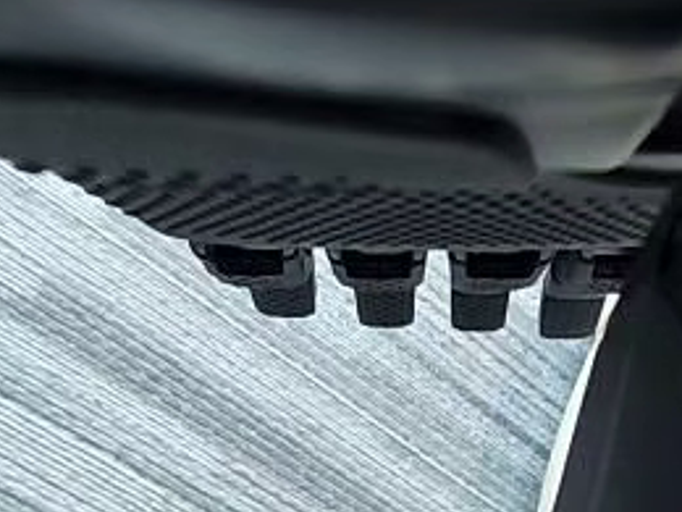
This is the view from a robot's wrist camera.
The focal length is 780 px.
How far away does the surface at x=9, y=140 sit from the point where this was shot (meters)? 0.067 m.
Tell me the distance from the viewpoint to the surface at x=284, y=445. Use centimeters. 53.0 cm.
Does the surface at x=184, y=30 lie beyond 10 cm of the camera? No.
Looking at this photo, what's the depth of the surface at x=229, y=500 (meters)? 0.497 m.
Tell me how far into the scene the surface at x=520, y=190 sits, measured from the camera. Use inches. 2.7 in.
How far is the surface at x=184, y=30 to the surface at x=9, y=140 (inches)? 0.8 in.
